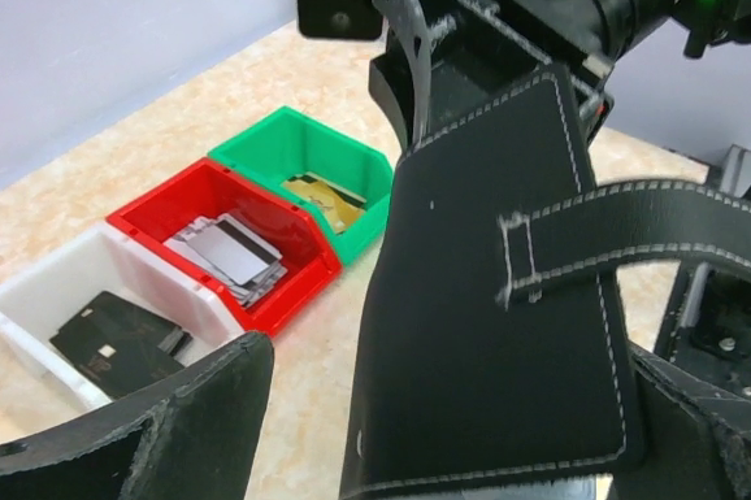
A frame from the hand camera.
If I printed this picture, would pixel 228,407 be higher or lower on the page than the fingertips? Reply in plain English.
Pixel 228,407 is lower in the picture.
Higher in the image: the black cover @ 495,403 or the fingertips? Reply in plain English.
The fingertips are higher in the image.
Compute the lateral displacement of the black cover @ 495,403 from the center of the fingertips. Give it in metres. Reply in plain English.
Close to 0.014m right.
